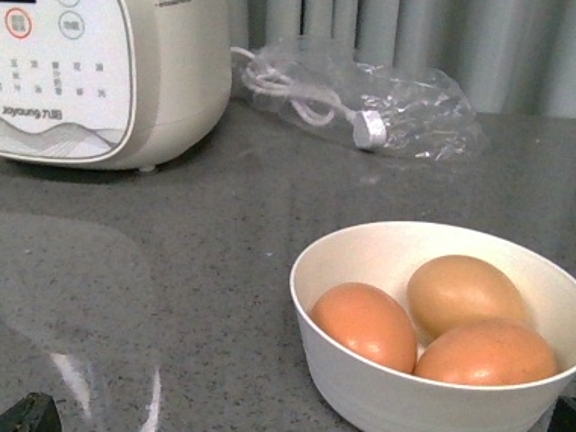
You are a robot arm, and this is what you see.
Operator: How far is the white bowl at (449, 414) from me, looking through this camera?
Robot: 20.1cm, roughly.
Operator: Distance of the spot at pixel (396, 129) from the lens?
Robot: Close to 51.6cm.
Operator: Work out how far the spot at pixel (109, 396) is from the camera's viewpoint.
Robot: Maybe 24.4cm.
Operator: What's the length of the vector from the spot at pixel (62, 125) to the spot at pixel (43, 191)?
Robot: It's about 5.4cm.
